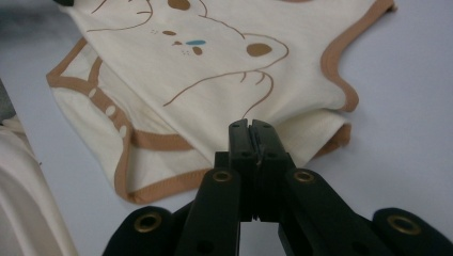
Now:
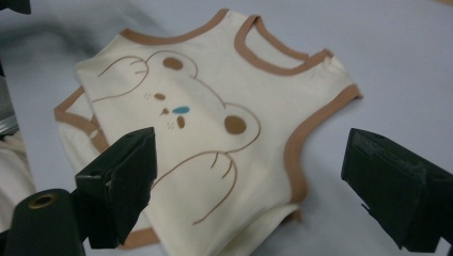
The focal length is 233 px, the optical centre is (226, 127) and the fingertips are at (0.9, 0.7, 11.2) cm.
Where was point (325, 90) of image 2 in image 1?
[353, 8]
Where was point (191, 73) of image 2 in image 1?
[200, 12]
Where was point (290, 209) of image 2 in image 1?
[340, 121]
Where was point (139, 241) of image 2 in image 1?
[156, 194]
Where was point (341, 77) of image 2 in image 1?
out of view
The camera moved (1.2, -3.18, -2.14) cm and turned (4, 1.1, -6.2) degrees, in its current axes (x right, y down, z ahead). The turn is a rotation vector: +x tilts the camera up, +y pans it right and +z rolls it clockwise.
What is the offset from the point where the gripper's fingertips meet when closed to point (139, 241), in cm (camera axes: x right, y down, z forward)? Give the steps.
Same point in image 1: (156, 194)
Lens distortion: small
Corrected for the turn = (156, 194) rotated by (-4, -1.1, 6.2) degrees = (142, 204)
Parallax in y = 204 − 241 = -37 px
Pixels from centre = 204 − 127 = 77 px
Depth = (focal length × move down − pixels from centre × move ahead) ÷ parallax = (233 × (-3.18) − 77 × (-2.14)) ÷ (-37) = (-740.94 − (-164.78)) ÷ (-37) = -576.16 ÷ (-37) = 15.6 cm
Right of the camera = (x − centre x) × depth ÷ focal length = (139 − 226) × 15.6 ÷ 233 = -5.8 cm
Down from the camera = (y − centre y) × depth ÷ focal length = (241 − 127) × 15.6 ÷ 233 = 7.6 cm
From the fingertips = (right, down, depth) − fingertips = (-5.8, 7.6, 15.6) − (0.9, 0.7, 11.2) = (-6.7, 6.9, 4.4) cm
Between the fingers? no
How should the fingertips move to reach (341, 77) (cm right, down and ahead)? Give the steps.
Same point in image 1: out of view, so can't triangulate
Depth ≈ 23.9 cm
Right of the camera = (x − centre x) × depth ÷ focal length = (341 − 226) × 23.9 ÷ 233 = 11.8 cm
Down from the camera = (y − centre y) × depth ÷ focal length = (77 − 127) × 23.9 ÷ 233 = -5.1 cm
From the fingertips = (right, down, depth) − fingertips = (11.8, -5.1, 23.9) − (0.9, 0.7, 11.2) = (10.9, -5.8, 12.7) cm
Between the fingers? no
